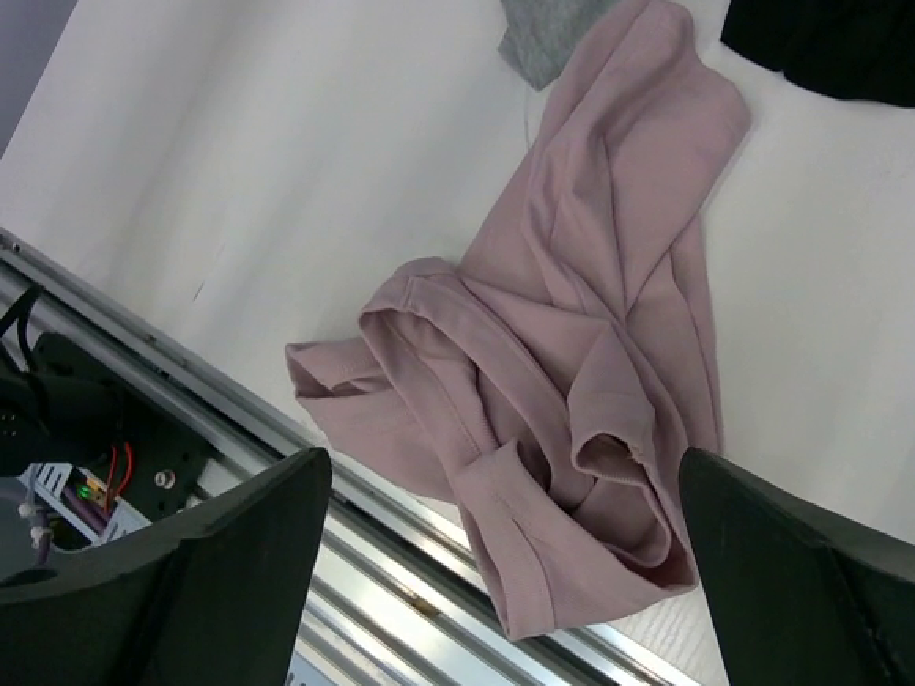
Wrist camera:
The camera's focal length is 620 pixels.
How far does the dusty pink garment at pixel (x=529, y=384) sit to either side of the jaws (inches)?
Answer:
Right: 0.5 in
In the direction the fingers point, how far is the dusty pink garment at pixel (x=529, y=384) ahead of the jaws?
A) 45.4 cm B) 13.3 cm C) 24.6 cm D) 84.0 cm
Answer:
B
